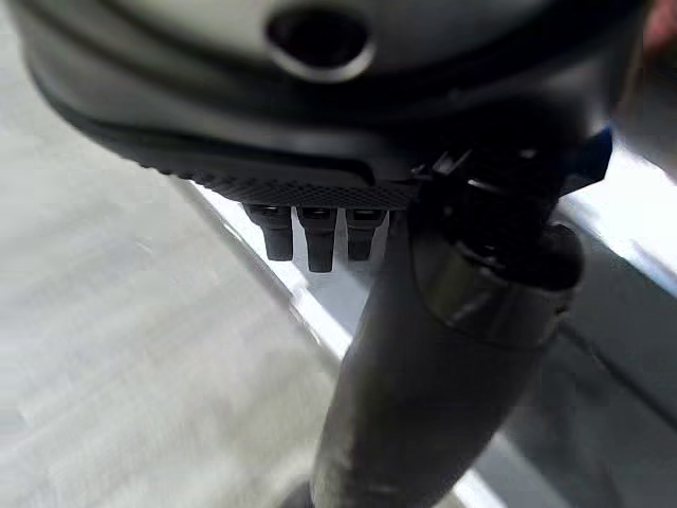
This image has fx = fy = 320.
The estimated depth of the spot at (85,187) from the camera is sixty-two centimetres.
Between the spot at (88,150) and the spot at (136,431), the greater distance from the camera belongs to the spot at (88,150).
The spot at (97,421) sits forty-seven centimetres from the camera.
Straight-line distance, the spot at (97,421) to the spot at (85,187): forty-three centimetres.
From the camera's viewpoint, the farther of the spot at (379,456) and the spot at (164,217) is the spot at (164,217).
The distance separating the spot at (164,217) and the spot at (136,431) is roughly thirty-seven centimetres.
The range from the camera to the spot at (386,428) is seven centimetres.
